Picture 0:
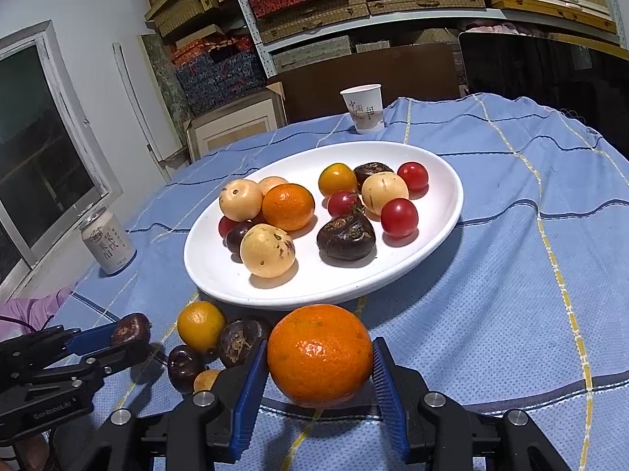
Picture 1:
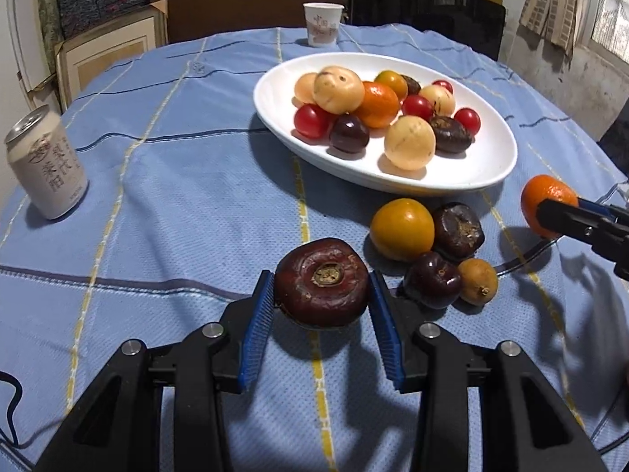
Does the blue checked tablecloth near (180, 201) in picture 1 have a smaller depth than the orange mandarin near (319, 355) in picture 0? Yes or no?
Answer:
no
